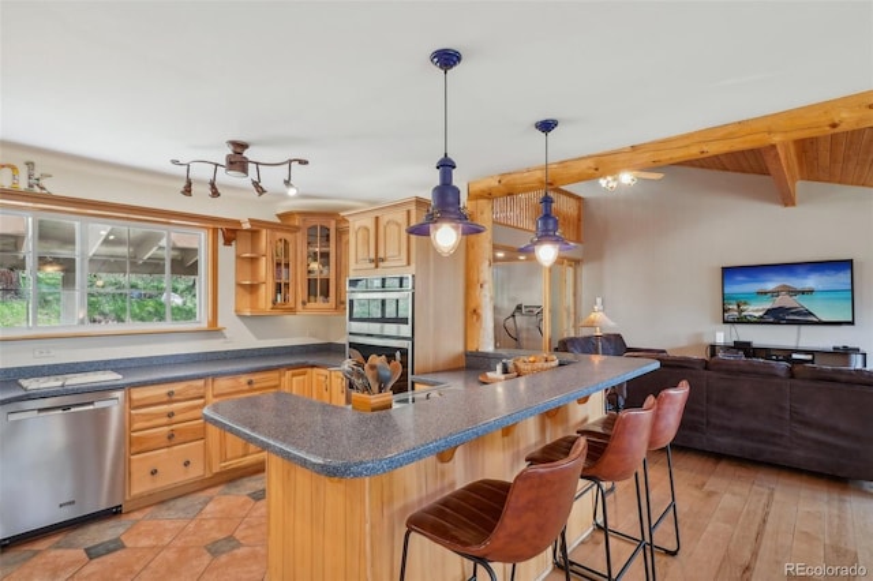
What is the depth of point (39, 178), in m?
3.170
